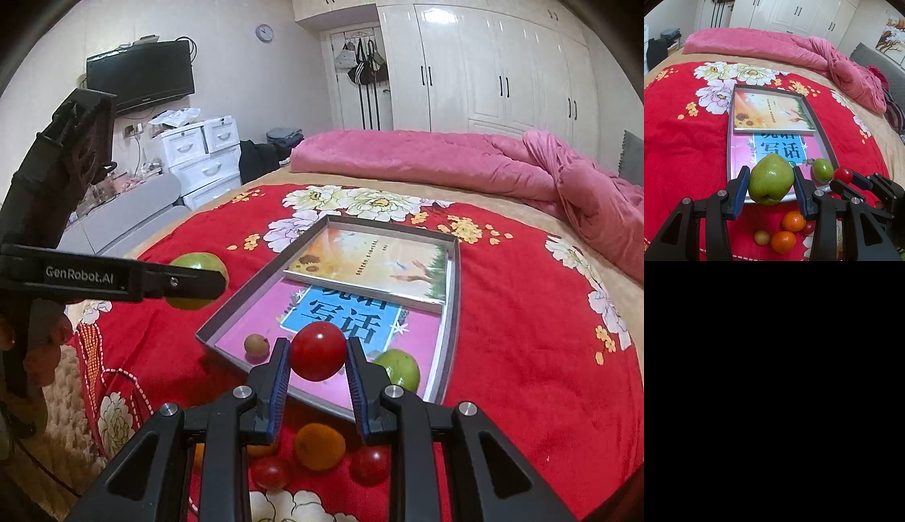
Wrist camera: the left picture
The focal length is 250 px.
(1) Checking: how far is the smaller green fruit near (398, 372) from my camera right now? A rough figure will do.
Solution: 17 centimeters
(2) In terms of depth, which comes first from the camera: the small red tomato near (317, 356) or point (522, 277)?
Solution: the small red tomato near (317, 356)
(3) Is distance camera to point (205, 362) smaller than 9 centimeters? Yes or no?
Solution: no
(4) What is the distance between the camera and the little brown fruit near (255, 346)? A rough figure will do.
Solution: 22 centimeters
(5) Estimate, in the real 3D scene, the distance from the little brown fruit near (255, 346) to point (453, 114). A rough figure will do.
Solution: 268 centimeters
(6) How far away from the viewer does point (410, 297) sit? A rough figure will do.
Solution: 26 centimeters
